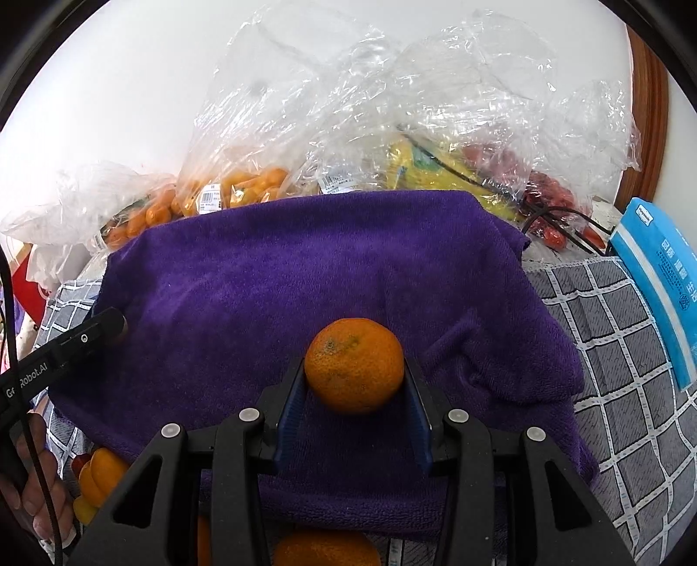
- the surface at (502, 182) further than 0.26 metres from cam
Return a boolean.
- false
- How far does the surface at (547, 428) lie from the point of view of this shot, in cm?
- 7.7 centimetres
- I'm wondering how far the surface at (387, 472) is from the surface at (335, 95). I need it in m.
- 0.312 metres
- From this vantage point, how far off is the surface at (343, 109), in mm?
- 224 millimetres
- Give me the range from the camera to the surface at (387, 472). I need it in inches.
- 3.8 inches
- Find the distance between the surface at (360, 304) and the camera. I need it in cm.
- 16.4 centimetres
